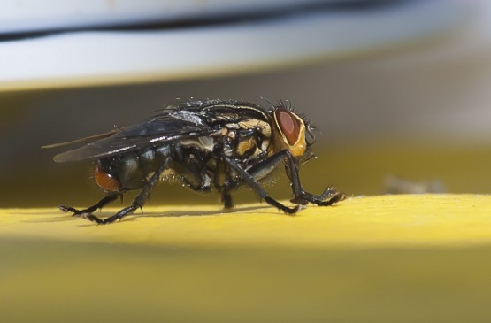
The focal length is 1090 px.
Any idea how wide the fly located at (200, 153) is in cm?
0.4 cm

Tell me the actual length of the fly located at (200, 153). Measure in cm.
1.2 cm

Checking: how far is the fly located at (200, 153) from my camera right now in cm?
5.3 cm

